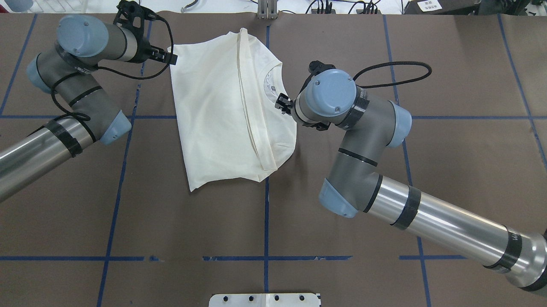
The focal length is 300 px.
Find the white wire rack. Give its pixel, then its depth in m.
(39, 6), 1.157 m
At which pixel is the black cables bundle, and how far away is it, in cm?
(370, 6), 112.7 cm
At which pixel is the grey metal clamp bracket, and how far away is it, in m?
(266, 9), 0.990 m
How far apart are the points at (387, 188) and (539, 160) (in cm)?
66.3
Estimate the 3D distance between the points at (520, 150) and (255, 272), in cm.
83.0
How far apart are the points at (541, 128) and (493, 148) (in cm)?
18.0
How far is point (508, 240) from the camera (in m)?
0.475
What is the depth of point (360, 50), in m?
0.989
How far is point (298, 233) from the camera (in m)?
0.784
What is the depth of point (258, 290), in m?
0.729
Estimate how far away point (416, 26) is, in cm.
102.7
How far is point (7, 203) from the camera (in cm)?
79.1
